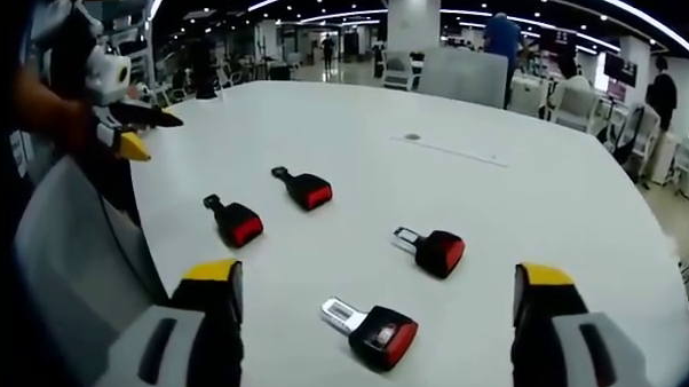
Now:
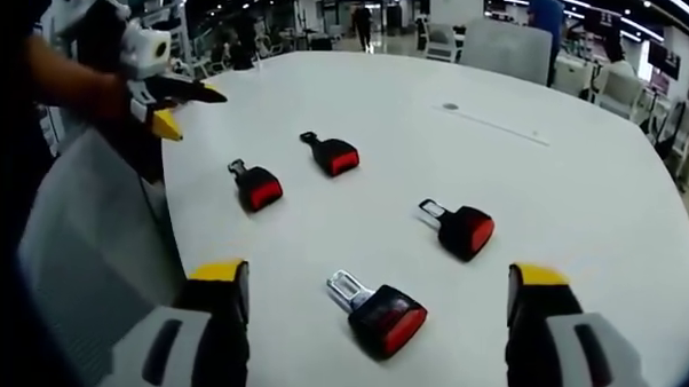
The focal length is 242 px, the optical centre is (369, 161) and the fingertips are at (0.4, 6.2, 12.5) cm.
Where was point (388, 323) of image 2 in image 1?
[386, 338]
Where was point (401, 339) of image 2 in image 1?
[399, 351]
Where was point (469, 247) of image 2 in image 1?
[445, 266]
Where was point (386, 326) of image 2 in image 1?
[384, 341]
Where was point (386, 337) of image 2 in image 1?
[386, 350]
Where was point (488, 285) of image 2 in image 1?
[465, 298]
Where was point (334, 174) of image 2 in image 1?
[310, 208]
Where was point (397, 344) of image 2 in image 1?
[397, 355]
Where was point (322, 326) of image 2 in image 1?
[321, 349]
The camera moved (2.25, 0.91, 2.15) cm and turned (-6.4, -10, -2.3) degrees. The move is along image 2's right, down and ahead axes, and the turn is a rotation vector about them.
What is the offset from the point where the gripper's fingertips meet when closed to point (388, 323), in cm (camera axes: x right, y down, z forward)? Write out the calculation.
In image 1: (386, 338)
Lens distortion: large, but it has little effect on this depth
Without the rotation = (386, 338) rotated by (6.4, 10, 2.3) degrees = (420, 304)
Parallax in x = 420 - 388 = 32 px
Pixels from centre = 420 - 369 = 51 px
Depth = (focal length * move right - pixels from centre * move ahead) / parallax = (242 * 2.25 - 51 * 2.15) / 32 = (544.5 - 109.65) / 32 = 434.85 / 32 = 13.6 cm
Right of the camera: about 1.3 cm
Down from the camera: about 10.9 cm
Offset = (right, down, depth) - fingertips = (1.3, 10.9, 13.6) - (0.4, 6.2, 12.5) = (0.9, 4.7, 1.1) cm
Between the fingers? no
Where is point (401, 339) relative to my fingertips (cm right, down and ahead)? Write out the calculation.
In image 1: (399, 351)
Lens distortion: large, but it has little effect on this depth
Without the rotation = (399, 351) rotated by (6.4, 10, 2.3) degrees = (432, 318)
Parallax in x = 432 - 401 = 31 px
Pixels from centre = 432 - 369 = 63 px
Depth = (focal length * move right - pixels from centre * move ahead) / parallax = (242 * 2.25 - 63 * 2.15) / 31 = (544.5 - 135.45) / 31 = 409.05 / 31 = 13.2 cm
Right of the camera: about 2.2 cm
Down from the camera: about 12.2 cm
Offset = (right, down, depth) - fingertips = (2.2, 12.2, 13.2) - (0.4, 6.2, 12.5) = (1.8, 6.0, 0.7) cm
Between the fingers? no
